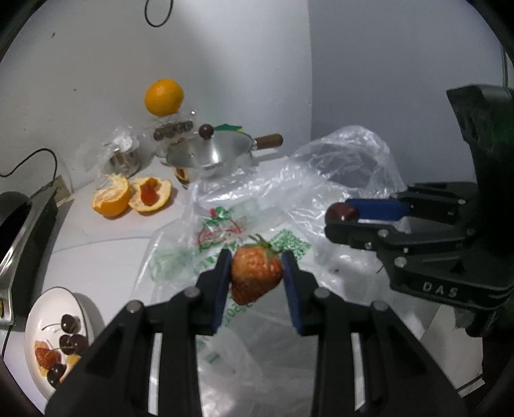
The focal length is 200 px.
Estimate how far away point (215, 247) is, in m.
0.242
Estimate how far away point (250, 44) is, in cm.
48.1
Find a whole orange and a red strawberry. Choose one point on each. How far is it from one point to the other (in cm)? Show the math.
Whole orange: at (164, 96), depth ≈ 34.5 cm
Red strawberry: at (256, 264), depth ≈ 10.1 cm
Offset in the image plane ≈ 33.4 cm
Depth offset = 34.5 − 10.1 = 24.4 cm
Total distance = √(offset in the image plane² + depth offset²) = √(33.4² + 24.4²) = 41.4 cm
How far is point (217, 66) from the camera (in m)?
0.486
